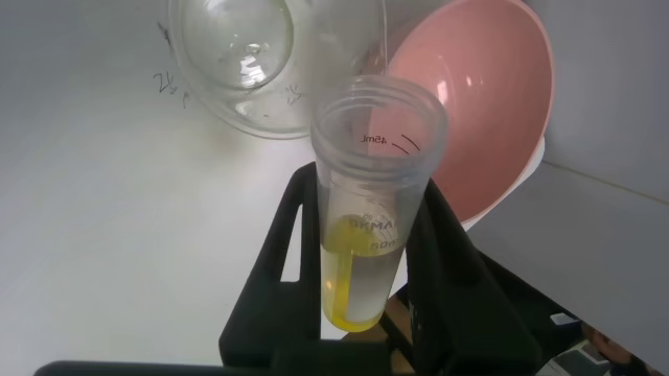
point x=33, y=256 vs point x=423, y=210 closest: Point x=423, y=210
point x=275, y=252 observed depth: 3.4 inches
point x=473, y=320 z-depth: 2.8 inches
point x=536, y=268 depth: 22.0 inches
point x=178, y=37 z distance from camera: 7.9 inches
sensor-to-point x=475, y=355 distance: 2.5 inches
